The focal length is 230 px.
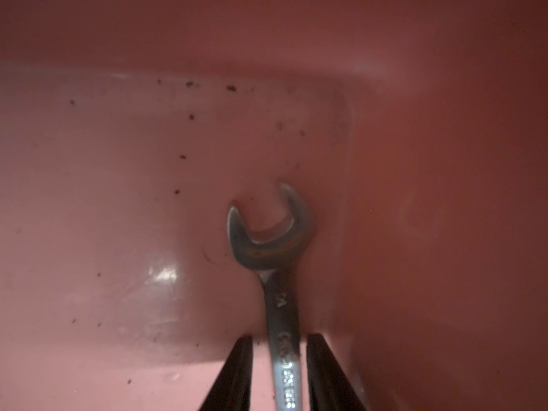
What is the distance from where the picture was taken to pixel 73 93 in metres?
0.064

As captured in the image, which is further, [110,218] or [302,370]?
[302,370]

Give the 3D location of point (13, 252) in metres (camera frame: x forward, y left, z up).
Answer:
(0.076, 0.082, -0.014)

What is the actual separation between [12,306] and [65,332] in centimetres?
1.8

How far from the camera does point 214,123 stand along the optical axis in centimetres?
7.1

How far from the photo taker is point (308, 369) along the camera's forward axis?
0.293ft

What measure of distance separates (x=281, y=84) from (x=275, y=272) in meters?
0.059

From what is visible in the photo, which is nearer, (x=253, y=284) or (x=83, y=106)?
(x=83, y=106)

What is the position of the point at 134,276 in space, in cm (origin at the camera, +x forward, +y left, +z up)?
(8.3, 4.9, -2.4)

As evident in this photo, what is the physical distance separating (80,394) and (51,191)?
0.080m

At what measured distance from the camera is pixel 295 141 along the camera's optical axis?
0.076 m

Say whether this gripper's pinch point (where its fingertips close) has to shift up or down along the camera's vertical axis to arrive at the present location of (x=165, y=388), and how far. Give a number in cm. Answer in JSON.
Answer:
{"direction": "down", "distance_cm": 2.2}

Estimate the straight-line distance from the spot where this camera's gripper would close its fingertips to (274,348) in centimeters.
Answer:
0.5

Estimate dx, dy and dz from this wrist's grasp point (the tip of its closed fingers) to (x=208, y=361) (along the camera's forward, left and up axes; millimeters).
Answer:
(2, 31, -10)

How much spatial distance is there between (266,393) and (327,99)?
0.384 feet

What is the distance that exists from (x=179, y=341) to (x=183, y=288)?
23mm

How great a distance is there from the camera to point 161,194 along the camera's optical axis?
2.97 inches

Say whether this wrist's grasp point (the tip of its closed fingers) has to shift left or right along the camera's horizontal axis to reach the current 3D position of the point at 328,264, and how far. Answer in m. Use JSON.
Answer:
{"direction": "right", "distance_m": 0.017}

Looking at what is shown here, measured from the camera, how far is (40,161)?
68 millimetres

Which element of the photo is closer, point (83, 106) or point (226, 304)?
point (83, 106)

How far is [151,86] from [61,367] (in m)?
0.104

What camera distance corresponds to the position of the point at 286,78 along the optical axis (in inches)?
2.76

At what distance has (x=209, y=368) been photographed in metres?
0.098

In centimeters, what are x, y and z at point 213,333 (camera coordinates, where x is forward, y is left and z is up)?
(9.2, 2.4, -4.8)

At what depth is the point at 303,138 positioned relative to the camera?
0.249 ft
